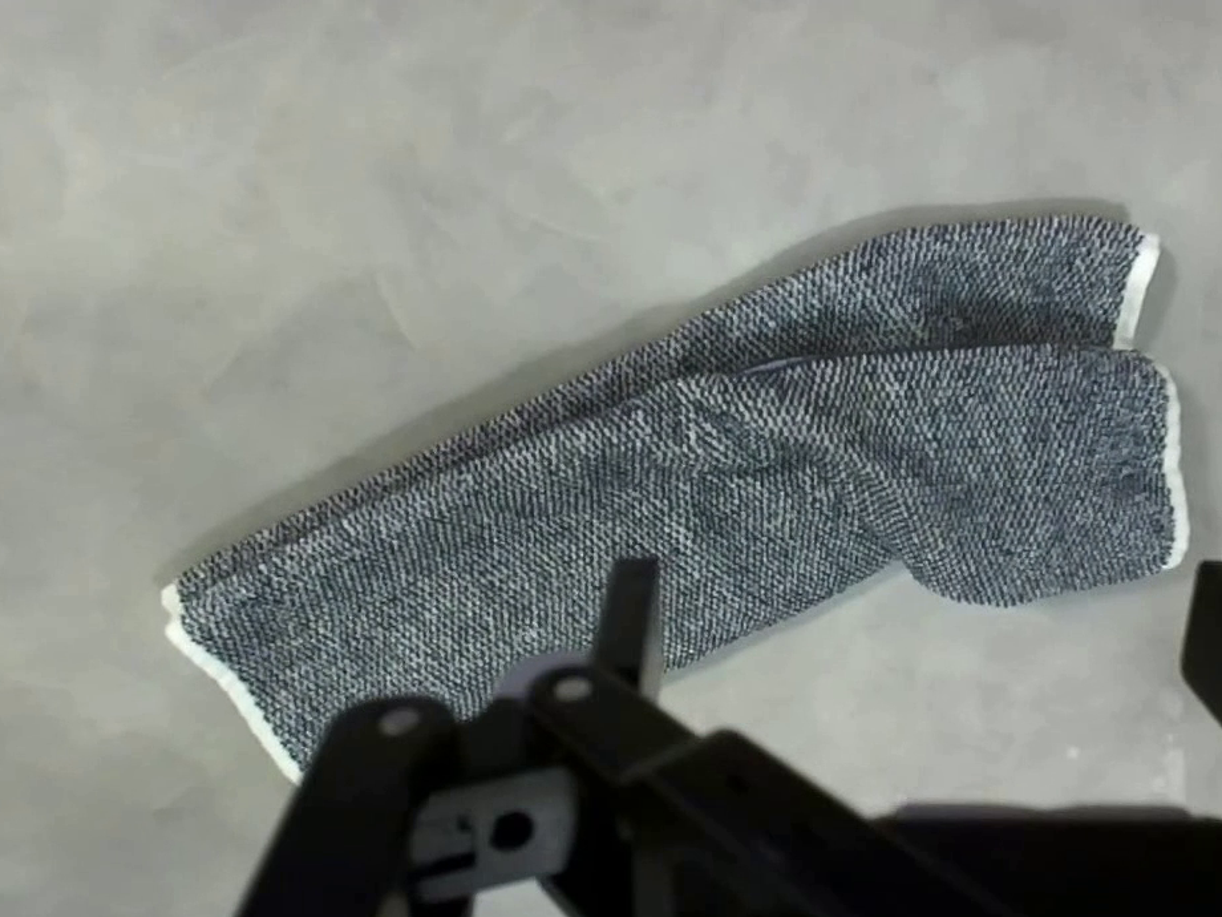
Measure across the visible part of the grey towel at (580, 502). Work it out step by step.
Actual size ≈ 40.0 cm
Opposite edges: (164, 600), (1161, 367)
Apparent size = √((1161 - 164)² + (600 - 367)²) = 1024 px
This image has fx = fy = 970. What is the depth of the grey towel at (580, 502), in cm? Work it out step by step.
Depth = focal length × actual size / apparent size = 970 × 40.0 / 1024 = 37.9 cm
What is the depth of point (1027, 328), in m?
0.393
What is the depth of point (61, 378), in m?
0.357
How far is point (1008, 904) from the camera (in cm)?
7.8
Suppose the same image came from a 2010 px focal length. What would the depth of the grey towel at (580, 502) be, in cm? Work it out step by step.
Depth = focal length × actual size / apparent size = 2010 × 40.0 / 1024 = 78.5 cm
